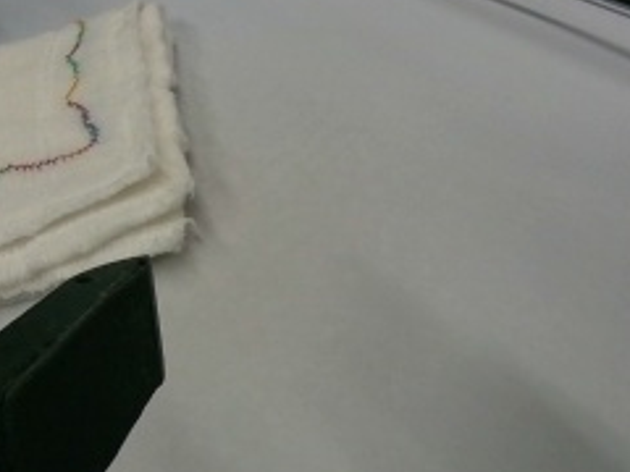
Work out how far point (195,32) is from the camera's viewpoint. In mm, please. Answer: 269 mm
What is the distance between the camera and point (513,413), in mm? Answer: 135 mm
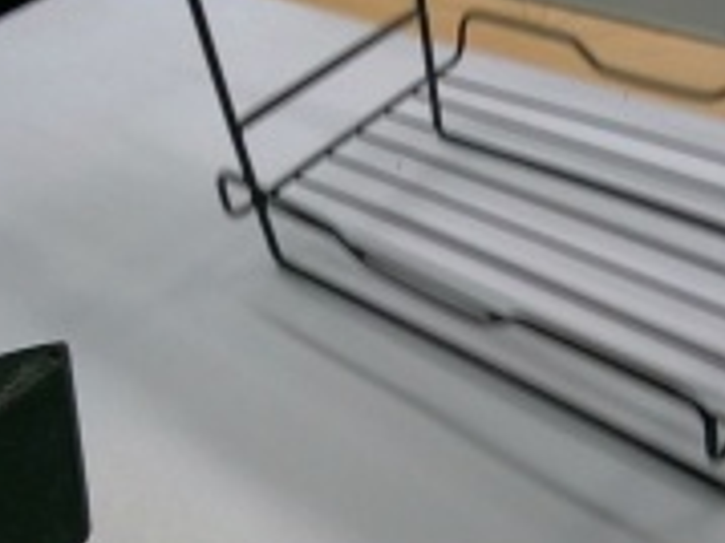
Work out how far point (463,91) is from the camera's viewpoint. In mm, please. Answer: 444 mm
What is the distance between the camera and point (455,115), in mm? Answer: 428 mm
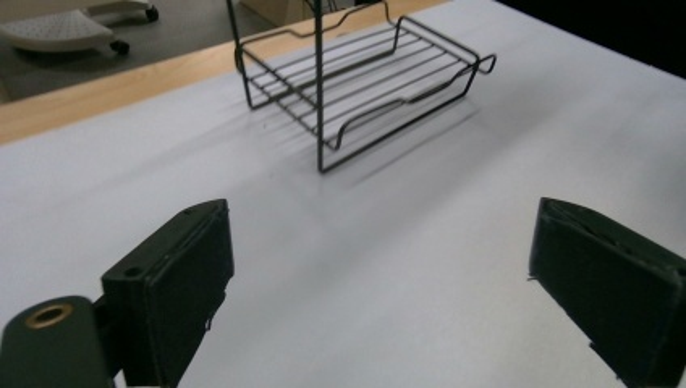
Work out how far point (369,73) is from the camera's viewpoint. In mm, please. Answer: 387 mm
What is the distance between the camera and point (560,46), in mm? Answer: 465 mm
